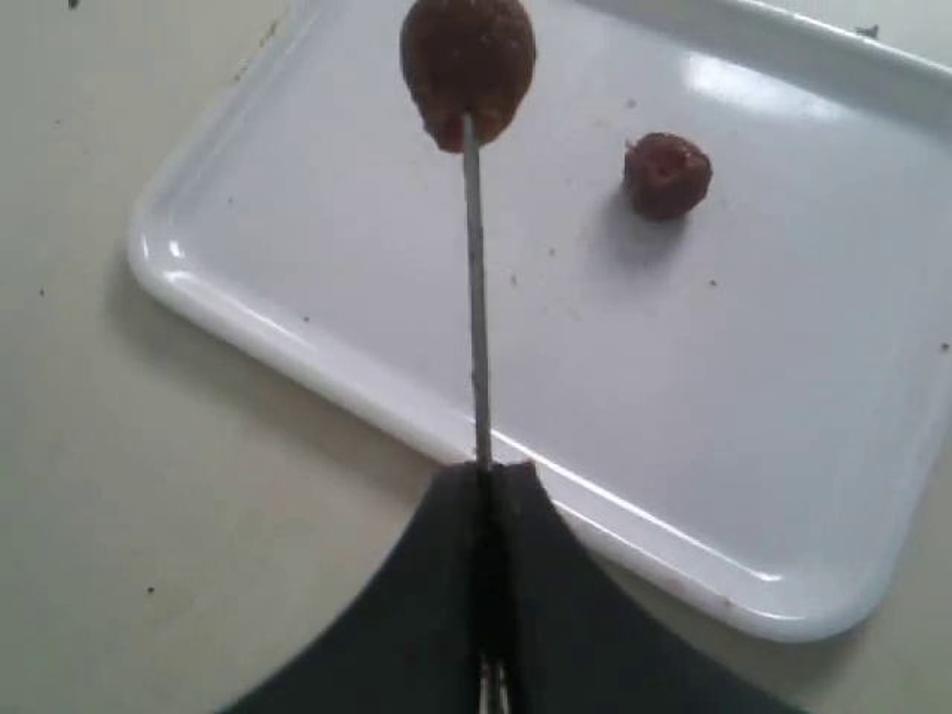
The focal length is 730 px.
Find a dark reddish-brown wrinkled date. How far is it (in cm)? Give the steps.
Position in the image: (670, 171)
Endpoints: (625, 177), (711, 177)
Size in pixels = 711 − 625 = 86 px
Actual size ≈ 2.6 cm
Distance = focal length × actual size / size in pixels = 730 × 2.6 / 86 = 22.1 cm
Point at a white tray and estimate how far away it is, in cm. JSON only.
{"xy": [735, 435], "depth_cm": 21.8}
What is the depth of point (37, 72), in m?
0.297
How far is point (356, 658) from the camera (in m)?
0.067
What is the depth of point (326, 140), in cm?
27.0
